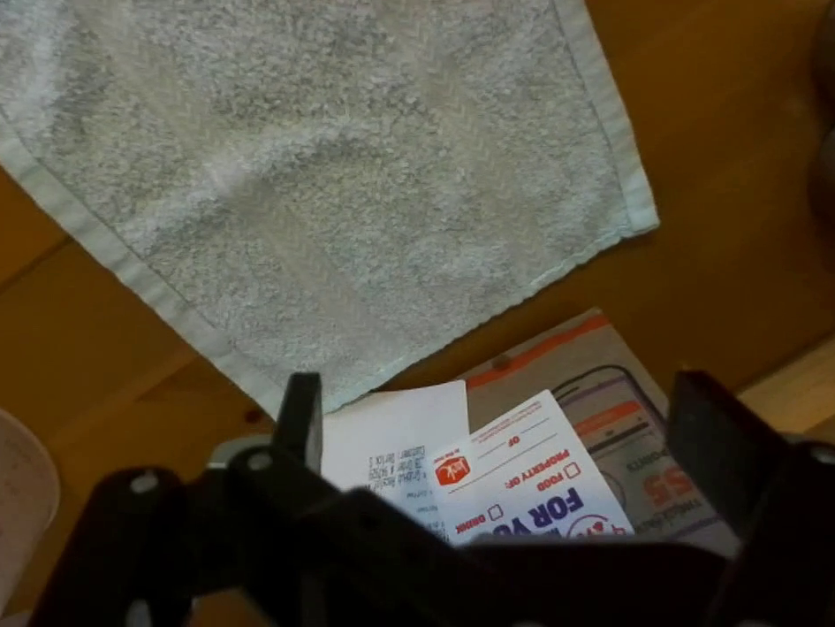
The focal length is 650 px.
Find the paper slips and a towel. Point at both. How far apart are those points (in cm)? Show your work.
Paper slips: pixel (530, 477), depth ≈ 27.1 cm
Towel: pixel (337, 184), depth ≈ 28.8 cm
Gap in the image plane ≈ 15.0 cm
Depth gap = 28.8 − 27.1 = 1.7 cm
Total distance = √(gap in the image plane² + depth gap²) = √(15.0² + 1.7²) = 15.1 cm
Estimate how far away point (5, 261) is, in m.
0.281
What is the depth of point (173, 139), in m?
0.264
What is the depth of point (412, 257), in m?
0.314
